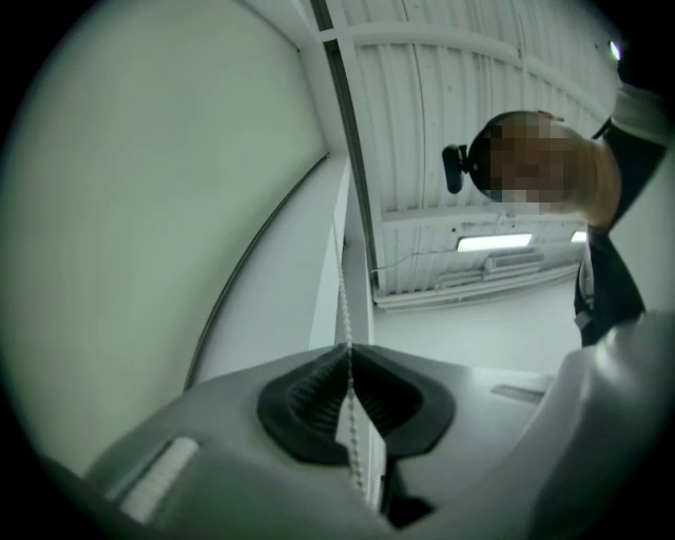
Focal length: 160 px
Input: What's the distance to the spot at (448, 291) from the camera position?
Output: Roughly 190.6 centimetres
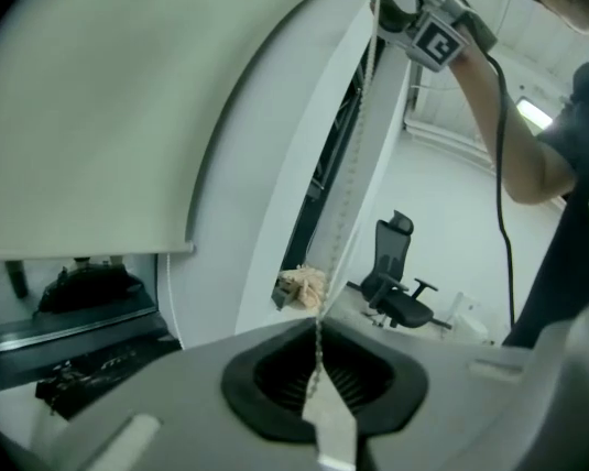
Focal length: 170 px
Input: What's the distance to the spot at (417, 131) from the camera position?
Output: Roughly 152.0 centimetres
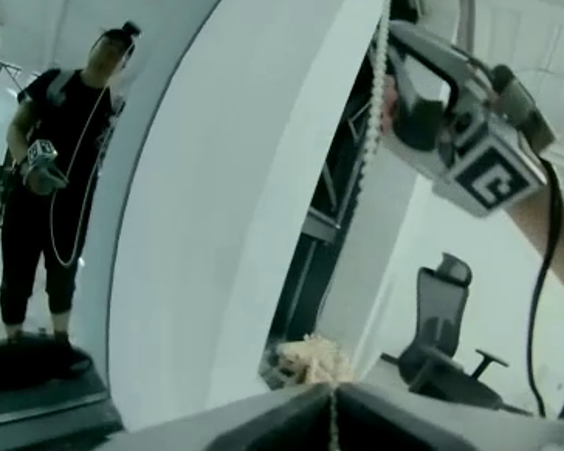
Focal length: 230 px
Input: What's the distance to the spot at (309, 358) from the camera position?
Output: Roughly 73.6 centimetres
